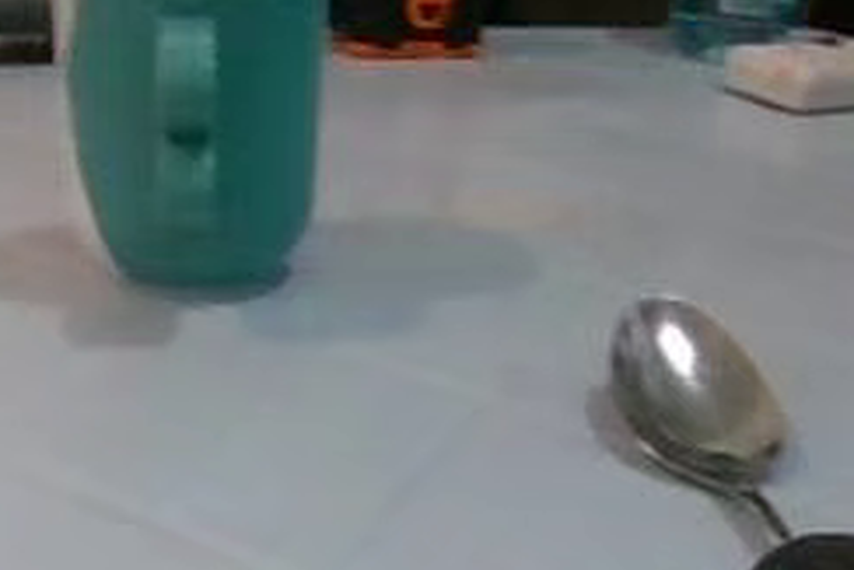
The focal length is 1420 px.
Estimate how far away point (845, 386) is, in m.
0.399
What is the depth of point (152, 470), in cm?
33.5
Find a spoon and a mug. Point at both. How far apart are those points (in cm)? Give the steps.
Spoon: pixel (694, 400), depth: about 34.5 cm
Mug: pixel (197, 40), depth: about 37.7 cm
Offset in the image plane: about 15.6 cm
Depth offset = 37.7 - 34.5 = 3.2 cm
Straight-line distance = sqrt(offset in the image plane^2 + depth offset^2) = sqrt(15.6^2 + 3.2^2) = 15.9 cm
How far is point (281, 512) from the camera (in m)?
0.320
